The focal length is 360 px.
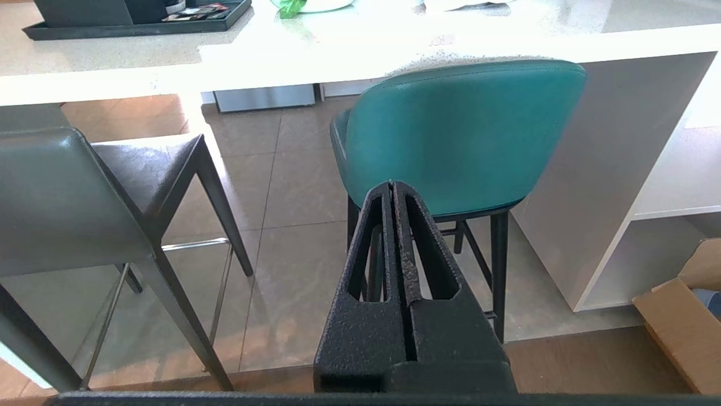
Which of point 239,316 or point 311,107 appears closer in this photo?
point 239,316

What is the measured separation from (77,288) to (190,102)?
1.66m

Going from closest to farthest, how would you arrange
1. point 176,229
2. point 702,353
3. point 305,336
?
point 702,353 < point 305,336 < point 176,229

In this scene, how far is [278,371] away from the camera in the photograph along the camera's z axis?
3.324 feet

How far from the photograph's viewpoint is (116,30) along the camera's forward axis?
24.28 inches

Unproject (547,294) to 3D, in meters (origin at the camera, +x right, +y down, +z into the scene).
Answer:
(0.598, 0.293, 1.164)

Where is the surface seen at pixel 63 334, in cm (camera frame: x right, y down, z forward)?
(-86.5, 37.8, 103.4)

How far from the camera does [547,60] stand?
473mm

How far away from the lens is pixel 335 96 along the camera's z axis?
2381 millimetres

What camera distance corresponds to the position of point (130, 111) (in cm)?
239.9

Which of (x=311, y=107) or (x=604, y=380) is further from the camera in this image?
(x=311, y=107)

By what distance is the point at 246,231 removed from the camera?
1458 mm

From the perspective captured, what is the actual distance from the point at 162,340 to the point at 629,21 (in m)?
1.36

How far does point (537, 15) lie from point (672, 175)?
579 millimetres

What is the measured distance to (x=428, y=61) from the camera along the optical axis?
522mm

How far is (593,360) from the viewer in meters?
0.99

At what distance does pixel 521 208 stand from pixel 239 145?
4.797ft

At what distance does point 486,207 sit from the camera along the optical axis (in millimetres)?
674

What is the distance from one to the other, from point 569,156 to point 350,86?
1.66 meters

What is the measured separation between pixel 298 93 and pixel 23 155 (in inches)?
73.19

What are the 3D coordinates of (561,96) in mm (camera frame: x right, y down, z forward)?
(279, -150, 505)

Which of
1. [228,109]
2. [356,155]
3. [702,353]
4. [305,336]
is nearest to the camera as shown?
[356,155]

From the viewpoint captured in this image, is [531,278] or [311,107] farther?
[311,107]
